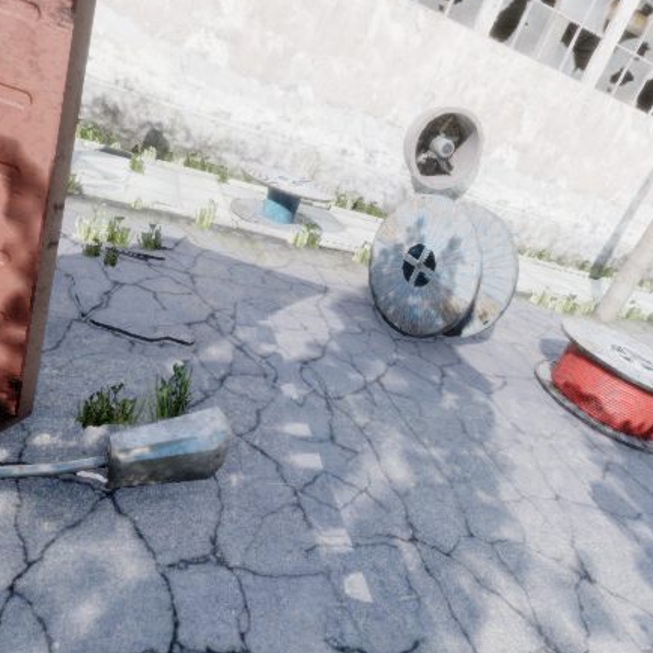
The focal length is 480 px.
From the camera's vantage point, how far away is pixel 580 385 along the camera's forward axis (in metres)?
7.12

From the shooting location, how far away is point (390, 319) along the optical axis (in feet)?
24.4

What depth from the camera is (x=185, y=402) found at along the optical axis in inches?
162

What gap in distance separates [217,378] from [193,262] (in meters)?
2.69

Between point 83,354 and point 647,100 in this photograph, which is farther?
point 647,100

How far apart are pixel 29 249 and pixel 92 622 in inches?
83.9

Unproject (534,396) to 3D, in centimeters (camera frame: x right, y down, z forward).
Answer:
(296, 96, 708)

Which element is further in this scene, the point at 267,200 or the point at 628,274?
the point at 628,274

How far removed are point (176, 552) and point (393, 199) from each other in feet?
39.6

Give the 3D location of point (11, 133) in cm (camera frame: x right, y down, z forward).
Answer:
(-178, -109, 256)

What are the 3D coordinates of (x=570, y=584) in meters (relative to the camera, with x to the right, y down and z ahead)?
(1.99, 2.07, 4.24)

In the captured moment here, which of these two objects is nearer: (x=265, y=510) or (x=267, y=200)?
(x=265, y=510)

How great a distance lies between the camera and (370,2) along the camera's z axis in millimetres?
10713

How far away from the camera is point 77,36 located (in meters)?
2.37

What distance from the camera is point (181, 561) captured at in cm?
319

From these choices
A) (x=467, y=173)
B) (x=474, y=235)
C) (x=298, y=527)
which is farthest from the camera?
(x=467, y=173)

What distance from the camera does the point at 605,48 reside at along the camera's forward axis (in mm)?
13150

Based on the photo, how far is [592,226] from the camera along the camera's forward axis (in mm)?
16602

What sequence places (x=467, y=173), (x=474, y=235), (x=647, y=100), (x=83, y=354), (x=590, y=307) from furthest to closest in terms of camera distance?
(x=647, y=100) > (x=467, y=173) > (x=590, y=307) > (x=474, y=235) > (x=83, y=354)

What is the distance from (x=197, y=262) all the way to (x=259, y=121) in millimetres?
6100

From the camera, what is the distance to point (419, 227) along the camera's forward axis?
22.8ft

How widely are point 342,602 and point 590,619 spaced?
6.77 feet

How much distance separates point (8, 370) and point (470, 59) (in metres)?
13.0
